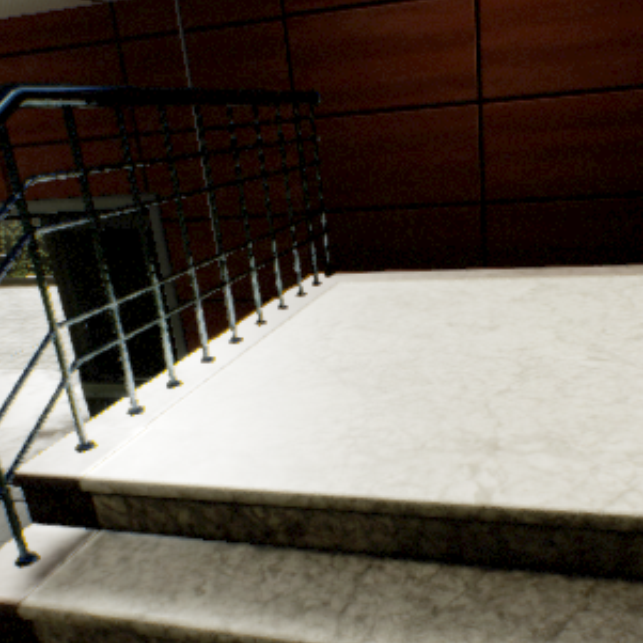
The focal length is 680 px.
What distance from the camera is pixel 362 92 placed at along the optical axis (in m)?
3.70

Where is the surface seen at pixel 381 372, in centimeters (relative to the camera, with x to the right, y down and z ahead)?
(22, 19, 235)

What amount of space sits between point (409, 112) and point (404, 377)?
6.12 feet

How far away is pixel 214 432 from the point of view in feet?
6.65

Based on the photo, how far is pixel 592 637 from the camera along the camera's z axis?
1.27 m

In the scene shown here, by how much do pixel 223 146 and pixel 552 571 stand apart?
3190 millimetres

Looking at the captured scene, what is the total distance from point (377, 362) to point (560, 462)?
960 millimetres

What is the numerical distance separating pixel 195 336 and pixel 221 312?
263mm

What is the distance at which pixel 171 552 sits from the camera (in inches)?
69.1

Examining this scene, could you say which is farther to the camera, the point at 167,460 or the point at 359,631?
the point at 167,460

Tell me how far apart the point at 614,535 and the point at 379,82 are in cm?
283

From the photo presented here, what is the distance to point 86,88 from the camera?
2.05 metres

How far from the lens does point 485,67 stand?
3452mm

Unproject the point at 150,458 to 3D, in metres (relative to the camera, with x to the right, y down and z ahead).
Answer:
(-0.46, 0.39, 1.91)

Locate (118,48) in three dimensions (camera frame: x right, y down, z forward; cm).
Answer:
(-111, -151, 410)

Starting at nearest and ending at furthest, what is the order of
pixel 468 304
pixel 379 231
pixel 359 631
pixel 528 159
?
1. pixel 359 631
2. pixel 468 304
3. pixel 528 159
4. pixel 379 231

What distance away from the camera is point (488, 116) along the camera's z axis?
3.51m

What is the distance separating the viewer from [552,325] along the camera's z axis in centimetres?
265

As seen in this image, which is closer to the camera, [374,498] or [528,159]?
[374,498]

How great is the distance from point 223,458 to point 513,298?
1767 millimetres

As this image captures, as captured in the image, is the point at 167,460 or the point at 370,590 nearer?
the point at 370,590

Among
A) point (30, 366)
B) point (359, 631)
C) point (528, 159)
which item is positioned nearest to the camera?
point (359, 631)

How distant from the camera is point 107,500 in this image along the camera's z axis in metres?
1.87
